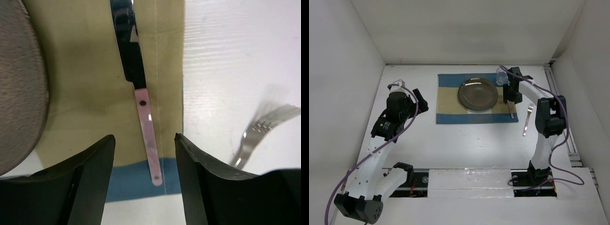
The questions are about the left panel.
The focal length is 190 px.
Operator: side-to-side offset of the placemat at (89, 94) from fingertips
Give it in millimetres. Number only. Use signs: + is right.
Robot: -49
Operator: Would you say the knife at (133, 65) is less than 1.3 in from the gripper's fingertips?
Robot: no
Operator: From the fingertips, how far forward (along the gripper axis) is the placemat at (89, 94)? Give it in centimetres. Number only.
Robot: 4
